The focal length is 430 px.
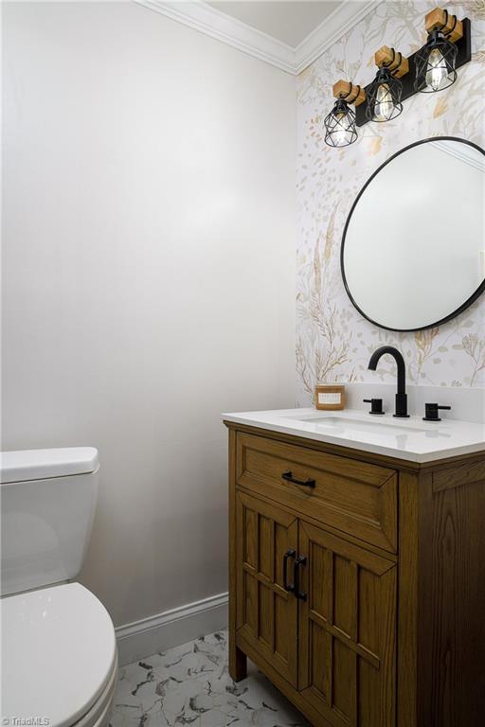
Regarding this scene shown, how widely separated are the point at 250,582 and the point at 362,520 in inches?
23.2

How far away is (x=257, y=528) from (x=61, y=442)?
0.72 m

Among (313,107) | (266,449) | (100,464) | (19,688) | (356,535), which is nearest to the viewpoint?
(19,688)

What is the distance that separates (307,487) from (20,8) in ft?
5.73

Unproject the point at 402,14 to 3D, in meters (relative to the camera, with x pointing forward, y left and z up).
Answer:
(1.50, -0.55, 1.21)

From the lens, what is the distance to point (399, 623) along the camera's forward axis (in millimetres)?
900

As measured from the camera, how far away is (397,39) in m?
1.52

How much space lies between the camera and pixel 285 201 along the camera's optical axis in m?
2.02

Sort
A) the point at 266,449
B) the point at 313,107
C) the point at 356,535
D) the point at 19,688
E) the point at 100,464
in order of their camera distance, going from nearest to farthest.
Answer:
the point at 19,688
the point at 356,535
the point at 266,449
the point at 100,464
the point at 313,107

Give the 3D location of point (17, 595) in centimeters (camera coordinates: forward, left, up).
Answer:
(113, 59, -61)

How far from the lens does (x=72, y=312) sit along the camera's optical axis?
1.50 meters

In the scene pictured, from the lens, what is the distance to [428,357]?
4.64ft

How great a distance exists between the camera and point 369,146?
163 cm

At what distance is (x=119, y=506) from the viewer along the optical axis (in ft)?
5.22

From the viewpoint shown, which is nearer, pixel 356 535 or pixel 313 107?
pixel 356 535

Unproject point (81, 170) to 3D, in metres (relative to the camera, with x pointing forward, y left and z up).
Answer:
(1.52, 0.56, 0.67)

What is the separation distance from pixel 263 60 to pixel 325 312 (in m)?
1.16

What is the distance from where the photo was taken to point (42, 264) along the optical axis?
144cm

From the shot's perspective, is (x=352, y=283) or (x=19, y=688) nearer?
(x=19, y=688)

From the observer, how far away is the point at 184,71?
173 centimetres

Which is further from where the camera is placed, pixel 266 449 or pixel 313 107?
pixel 313 107

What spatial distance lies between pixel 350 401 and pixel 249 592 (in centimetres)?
77

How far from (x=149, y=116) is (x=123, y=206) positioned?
37cm
